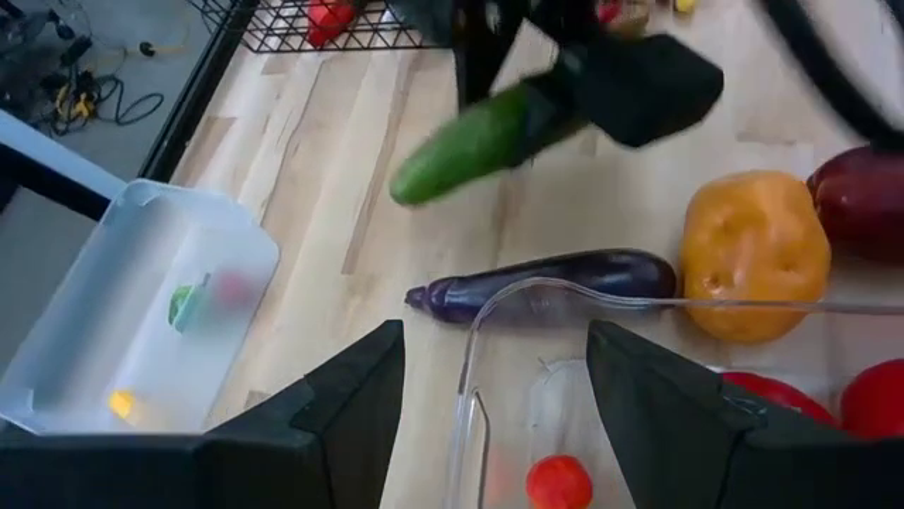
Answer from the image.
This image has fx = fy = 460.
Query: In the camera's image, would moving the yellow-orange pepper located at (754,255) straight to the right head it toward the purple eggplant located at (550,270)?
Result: no
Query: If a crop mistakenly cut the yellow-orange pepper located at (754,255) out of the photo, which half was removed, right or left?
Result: right
